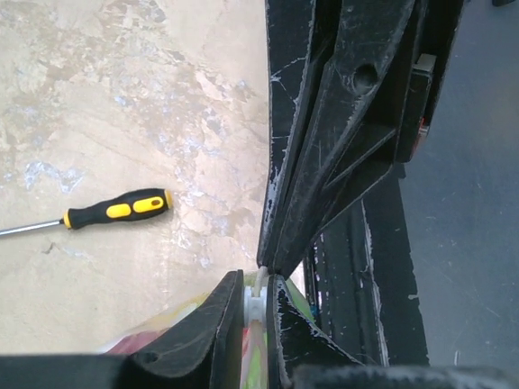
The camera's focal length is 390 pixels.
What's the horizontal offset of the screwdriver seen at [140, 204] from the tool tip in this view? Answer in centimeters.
About 12.8 cm left, I think.
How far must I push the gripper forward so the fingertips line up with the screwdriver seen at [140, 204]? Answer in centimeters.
Still 18.5 cm.
